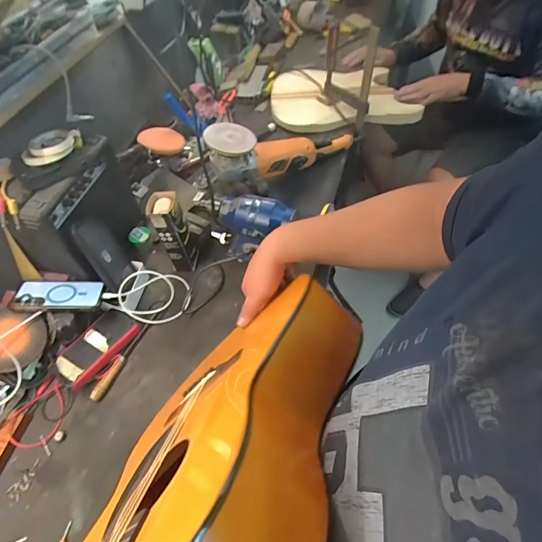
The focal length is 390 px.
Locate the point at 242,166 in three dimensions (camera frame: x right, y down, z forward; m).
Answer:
(-0.068, -0.249, 0.927)

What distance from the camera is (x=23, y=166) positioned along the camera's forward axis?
27.75 inches

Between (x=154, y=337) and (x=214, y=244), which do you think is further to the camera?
(x=214, y=244)

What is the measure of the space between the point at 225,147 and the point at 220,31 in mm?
744

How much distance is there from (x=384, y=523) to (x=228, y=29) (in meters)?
1.525

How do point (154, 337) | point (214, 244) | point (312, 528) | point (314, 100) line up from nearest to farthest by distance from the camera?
point (312, 528) → point (154, 337) → point (214, 244) → point (314, 100)

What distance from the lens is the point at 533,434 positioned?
0.182 metres

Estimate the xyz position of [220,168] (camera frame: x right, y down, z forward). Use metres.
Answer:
(-0.121, -0.247, 0.935)

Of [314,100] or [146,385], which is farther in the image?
[314,100]

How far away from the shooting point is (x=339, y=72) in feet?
4.263

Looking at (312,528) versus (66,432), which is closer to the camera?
(312,528)

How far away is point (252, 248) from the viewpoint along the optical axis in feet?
2.798

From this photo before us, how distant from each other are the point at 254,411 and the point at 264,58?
4.871ft

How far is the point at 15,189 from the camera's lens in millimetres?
699

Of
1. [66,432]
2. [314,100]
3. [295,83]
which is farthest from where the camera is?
[295,83]

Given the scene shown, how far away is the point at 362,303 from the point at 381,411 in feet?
4.545

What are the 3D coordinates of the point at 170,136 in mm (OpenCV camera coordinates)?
(-284, -379, 1092)

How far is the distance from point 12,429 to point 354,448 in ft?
2.235

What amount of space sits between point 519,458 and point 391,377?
0.331 ft

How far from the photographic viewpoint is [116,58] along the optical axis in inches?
38.88

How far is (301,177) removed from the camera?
1.041m

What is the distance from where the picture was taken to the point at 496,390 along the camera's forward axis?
20.2cm

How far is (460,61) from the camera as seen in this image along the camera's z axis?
52.20 inches
